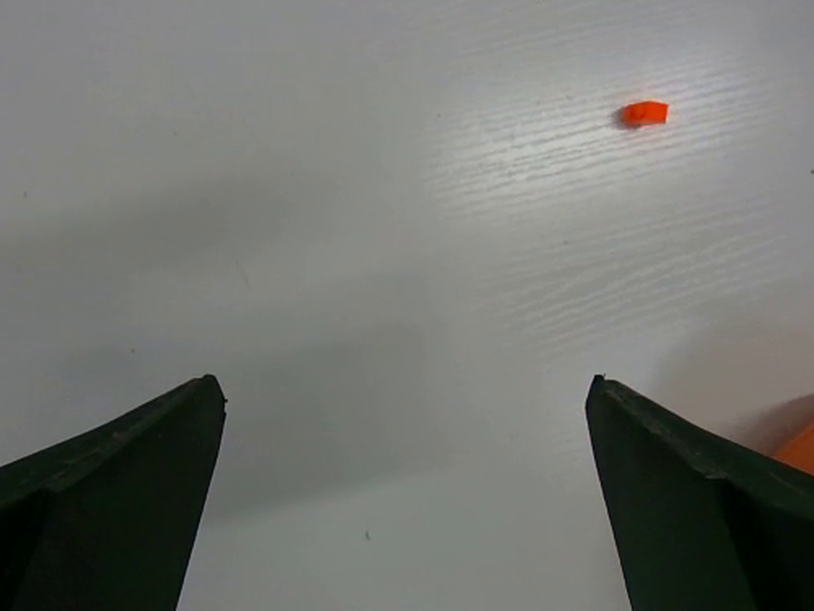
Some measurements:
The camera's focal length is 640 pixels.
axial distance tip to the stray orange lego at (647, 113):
6.1 inches
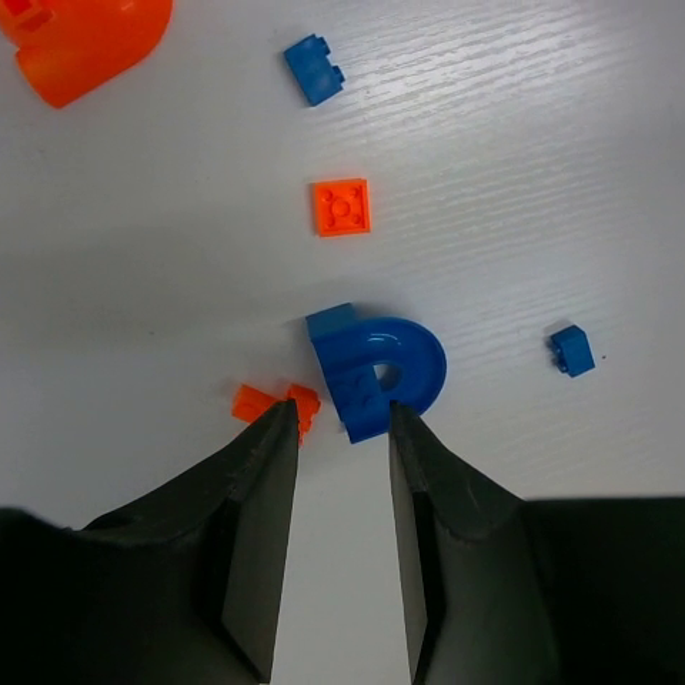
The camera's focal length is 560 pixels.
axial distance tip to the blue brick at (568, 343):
1.8 inches
